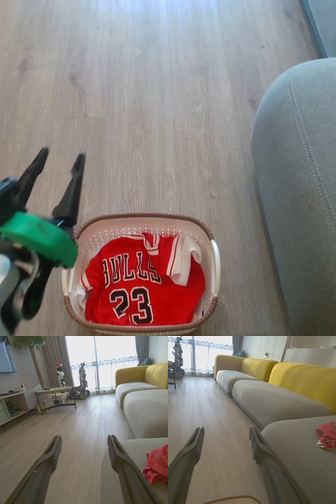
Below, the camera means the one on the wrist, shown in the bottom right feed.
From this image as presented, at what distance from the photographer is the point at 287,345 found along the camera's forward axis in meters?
2.00

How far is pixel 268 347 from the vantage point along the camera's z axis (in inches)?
92.99

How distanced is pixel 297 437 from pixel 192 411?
1.17m

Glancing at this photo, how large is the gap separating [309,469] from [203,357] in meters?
3.75

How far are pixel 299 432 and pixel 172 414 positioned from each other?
1.20 m

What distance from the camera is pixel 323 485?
0.41 metres

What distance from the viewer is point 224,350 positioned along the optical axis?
3357 mm

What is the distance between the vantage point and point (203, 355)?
123.18 inches

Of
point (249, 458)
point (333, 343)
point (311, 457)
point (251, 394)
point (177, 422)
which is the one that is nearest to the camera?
point (311, 457)

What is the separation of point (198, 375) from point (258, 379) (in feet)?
6.92

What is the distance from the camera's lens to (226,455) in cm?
80.5

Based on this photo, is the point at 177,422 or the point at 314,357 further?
the point at 314,357

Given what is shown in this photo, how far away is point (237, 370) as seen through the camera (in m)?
2.73

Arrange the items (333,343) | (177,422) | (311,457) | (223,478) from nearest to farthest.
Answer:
(311,457), (223,478), (177,422), (333,343)

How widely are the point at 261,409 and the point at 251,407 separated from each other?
177mm

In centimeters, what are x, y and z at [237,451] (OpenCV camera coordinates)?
(-10.8, 23.7, 86.3)

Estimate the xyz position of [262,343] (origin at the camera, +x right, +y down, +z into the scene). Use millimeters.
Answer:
(234, -1665, 2516)

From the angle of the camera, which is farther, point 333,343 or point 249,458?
point 333,343

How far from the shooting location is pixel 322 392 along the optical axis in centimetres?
120.2

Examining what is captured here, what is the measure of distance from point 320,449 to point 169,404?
1587 millimetres

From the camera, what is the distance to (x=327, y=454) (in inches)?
18.61

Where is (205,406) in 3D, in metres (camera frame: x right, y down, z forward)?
(-0.618, -0.185, 1.451)

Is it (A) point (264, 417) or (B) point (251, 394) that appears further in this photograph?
(B) point (251, 394)
